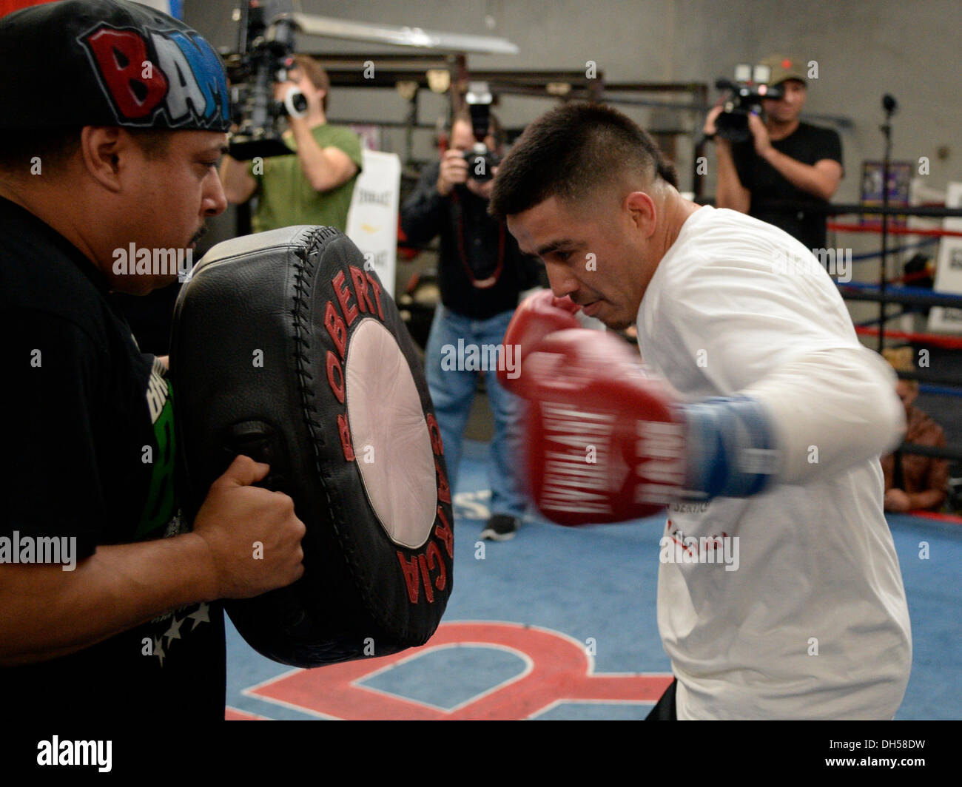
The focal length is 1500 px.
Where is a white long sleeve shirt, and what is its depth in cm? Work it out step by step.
Position in the image: (815, 507)
Edge pixels: (741, 214), (811, 715)
Size in pixels = sqrt((811 - 741)^2 + (715 - 214)^2) = 506 px
True size: about 57.0 cm
Distance from the camera = focal length * true size / size in pixels = 1500 * 57.0 / 506 = 169.0 cm
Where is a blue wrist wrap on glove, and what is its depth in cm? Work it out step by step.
Position in the image: (728, 447)
Edge pixels: (722, 396), (734, 496)
Size in pixels = sqrt((734 - 722)^2 + (496 - 396)^2) = 101 px
True size: about 9.2 cm
Distance from the camera = focal length * true size / size in pixels = 1500 * 9.2 / 101 = 136.6 cm
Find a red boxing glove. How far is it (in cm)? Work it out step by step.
Position in the image: (597, 431)
Edge pixels: (559, 333), (632, 518)
Size in pixels = sqrt((632 - 559)^2 + (518 - 333)^2) = 199 px
True size: about 18.6 cm
Distance from the camera = focal length * true size / size in pixels = 1500 * 18.6 / 199 = 140.2 cm
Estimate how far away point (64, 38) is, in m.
1.395
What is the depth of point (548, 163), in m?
1.837
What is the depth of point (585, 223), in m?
1.812
